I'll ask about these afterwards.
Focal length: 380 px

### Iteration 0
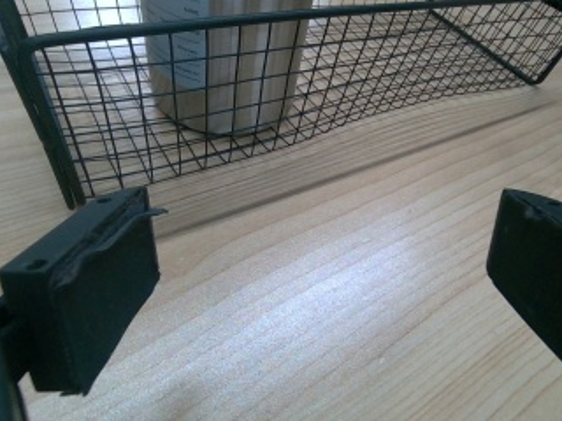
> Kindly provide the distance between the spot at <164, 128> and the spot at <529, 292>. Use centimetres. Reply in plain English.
The actual distance between the spot at <164, 128> and the spot at <529, 292> is close to 19.8 centimetres.
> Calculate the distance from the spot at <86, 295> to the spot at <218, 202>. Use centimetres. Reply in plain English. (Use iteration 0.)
The distance separating the spot at <86, 295> and the spot at <218, 202> is roughly 12.7 centimetres.
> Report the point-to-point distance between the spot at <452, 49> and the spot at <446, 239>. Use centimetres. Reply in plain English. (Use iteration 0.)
The distance of the spot at <452, 49> from the spot at <446, 239> is about 23.0 centimetres.

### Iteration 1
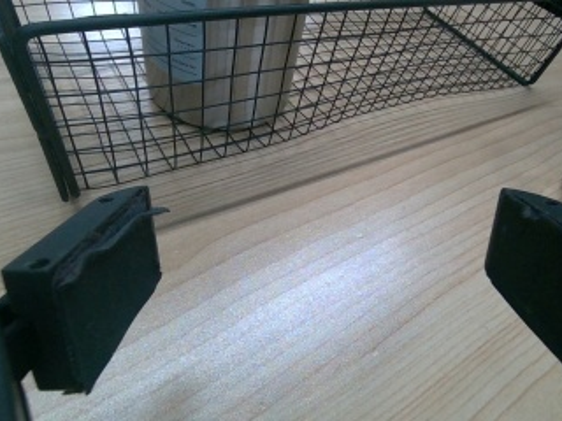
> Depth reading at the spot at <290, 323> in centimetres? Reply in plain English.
The z-distance from the camera to the spot at <290, 323> is 15.5 centimetres.
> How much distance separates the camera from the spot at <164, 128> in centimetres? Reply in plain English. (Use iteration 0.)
The spot at <164, 128> has a depth from the camera of 22.1 centimetres.
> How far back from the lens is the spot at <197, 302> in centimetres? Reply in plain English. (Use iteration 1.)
The camera is separated from the spot at <197, 302> by 15.6 centimetres.
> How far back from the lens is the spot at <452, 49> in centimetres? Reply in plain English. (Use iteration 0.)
Relative to the camera, the spot at <452, 49> sits at a depth of 34.1 centimetres.
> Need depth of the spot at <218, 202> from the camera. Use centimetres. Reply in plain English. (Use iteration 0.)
From the lens, the spot at <218, 202> is about 19.2 centimetres away.
